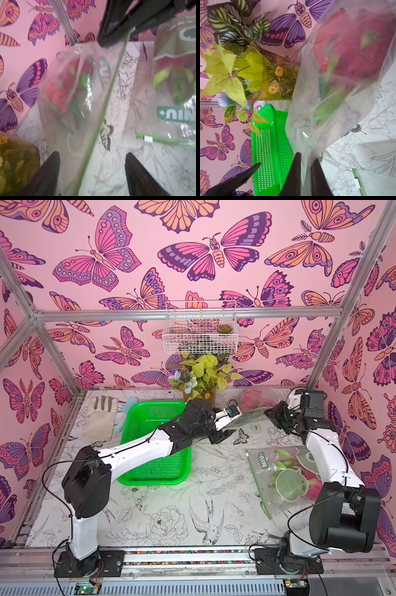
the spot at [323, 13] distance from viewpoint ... 358 millimetres
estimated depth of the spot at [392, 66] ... 206 millimetres
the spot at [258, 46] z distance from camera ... 328 millimetres
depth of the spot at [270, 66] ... 327 millimetres
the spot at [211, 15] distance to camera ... 227 millimetres
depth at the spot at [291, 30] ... 403 millimetres
